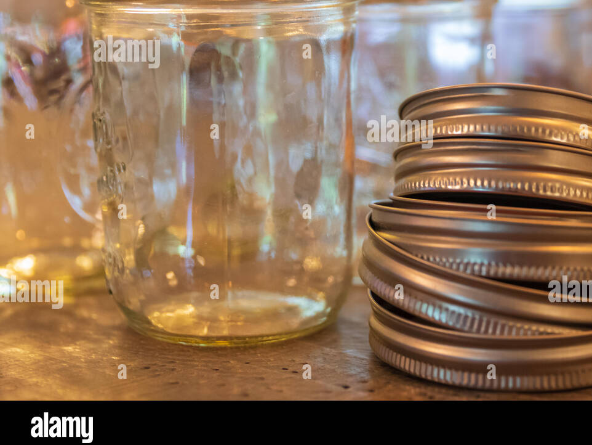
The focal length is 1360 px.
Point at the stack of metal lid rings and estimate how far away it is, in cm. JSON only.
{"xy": [515, 242], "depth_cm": 39.3}
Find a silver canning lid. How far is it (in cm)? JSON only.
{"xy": [530, 244], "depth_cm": 39.3}
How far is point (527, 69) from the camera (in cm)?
61.8
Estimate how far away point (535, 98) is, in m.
0.408
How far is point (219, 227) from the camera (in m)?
0.436
